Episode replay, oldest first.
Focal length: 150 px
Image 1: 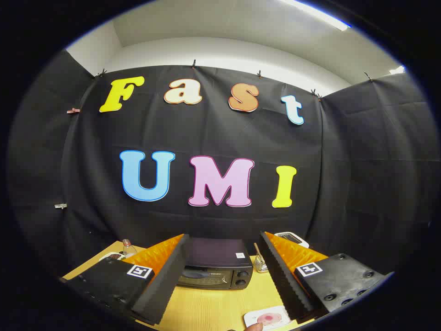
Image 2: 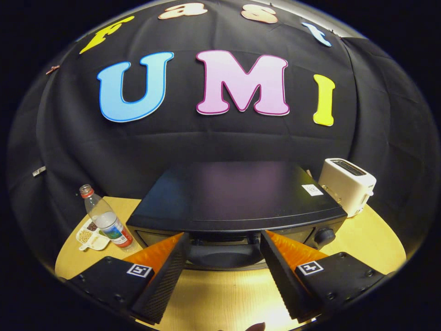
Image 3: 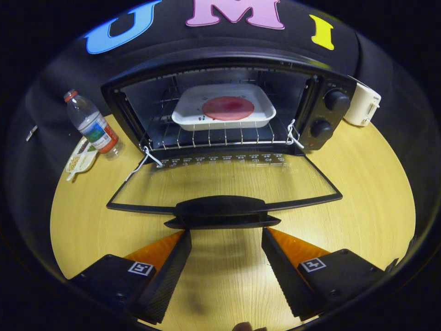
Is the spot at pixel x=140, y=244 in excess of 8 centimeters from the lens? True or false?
True.

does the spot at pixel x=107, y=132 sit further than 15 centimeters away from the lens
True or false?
True.

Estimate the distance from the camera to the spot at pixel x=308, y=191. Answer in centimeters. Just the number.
20.4

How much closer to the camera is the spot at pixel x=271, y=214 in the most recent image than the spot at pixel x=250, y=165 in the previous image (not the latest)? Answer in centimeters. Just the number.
12.5

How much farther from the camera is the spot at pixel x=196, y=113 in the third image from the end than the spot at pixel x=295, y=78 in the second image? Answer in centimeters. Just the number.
39.8

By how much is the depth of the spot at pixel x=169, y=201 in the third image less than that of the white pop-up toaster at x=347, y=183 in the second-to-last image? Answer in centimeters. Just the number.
13.0

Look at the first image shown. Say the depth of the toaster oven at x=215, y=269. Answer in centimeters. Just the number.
36.4

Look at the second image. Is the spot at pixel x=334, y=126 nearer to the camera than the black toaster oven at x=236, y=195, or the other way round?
black toaster oven at x=236, y=195

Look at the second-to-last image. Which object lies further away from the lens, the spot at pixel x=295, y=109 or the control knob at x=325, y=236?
spot at pixel x=295, y=109

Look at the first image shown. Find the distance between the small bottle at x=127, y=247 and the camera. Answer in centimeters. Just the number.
37.6

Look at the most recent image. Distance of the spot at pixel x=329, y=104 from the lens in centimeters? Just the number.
13.8

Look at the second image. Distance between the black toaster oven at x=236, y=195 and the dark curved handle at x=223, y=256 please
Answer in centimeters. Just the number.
10.7

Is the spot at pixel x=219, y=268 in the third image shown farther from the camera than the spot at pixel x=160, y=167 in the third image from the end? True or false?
False.

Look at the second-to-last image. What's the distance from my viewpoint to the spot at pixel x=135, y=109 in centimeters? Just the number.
47.9

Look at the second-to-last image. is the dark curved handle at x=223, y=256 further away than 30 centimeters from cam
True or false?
False.

